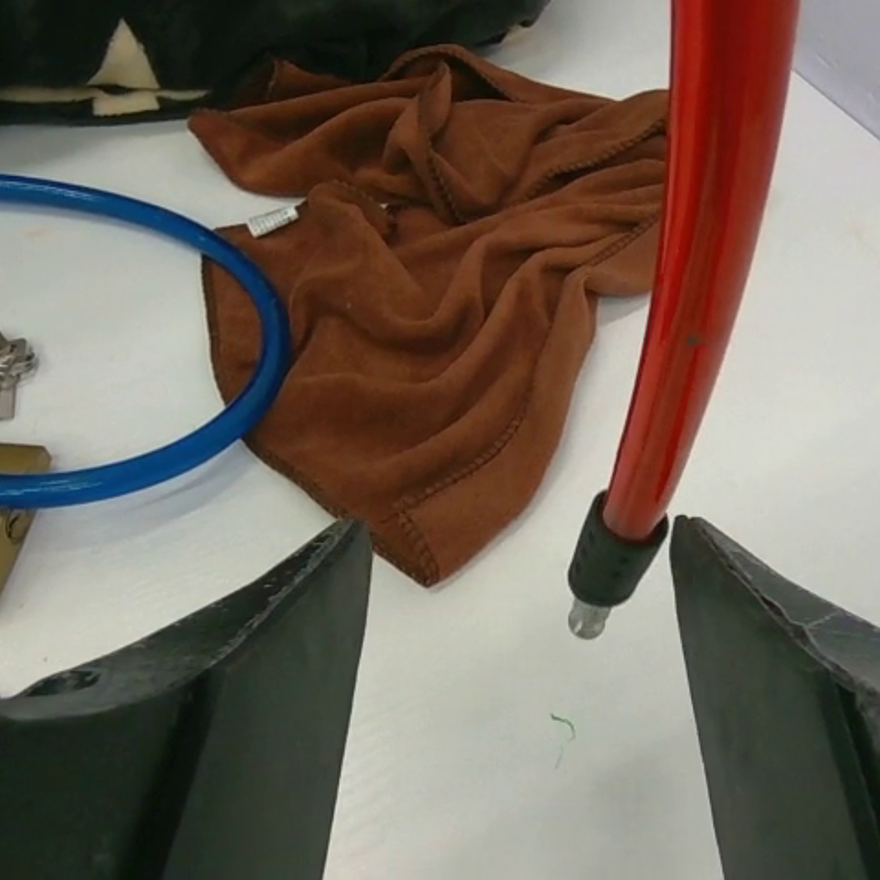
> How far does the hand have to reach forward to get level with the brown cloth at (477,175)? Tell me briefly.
28.6 centimeters or so.
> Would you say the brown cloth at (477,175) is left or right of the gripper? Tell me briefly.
left
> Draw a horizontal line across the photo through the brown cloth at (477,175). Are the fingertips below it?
Yes.
